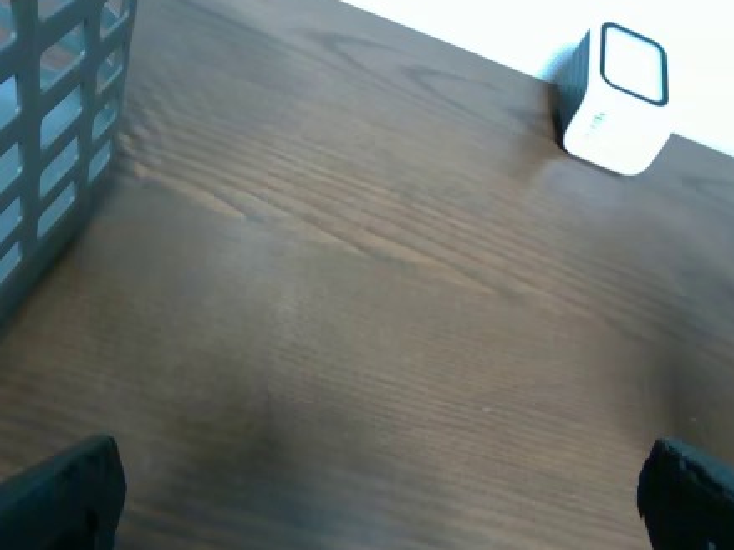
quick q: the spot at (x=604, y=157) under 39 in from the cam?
Yes.
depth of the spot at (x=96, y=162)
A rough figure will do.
9 in.
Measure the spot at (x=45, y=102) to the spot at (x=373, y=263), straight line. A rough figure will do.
8 in.
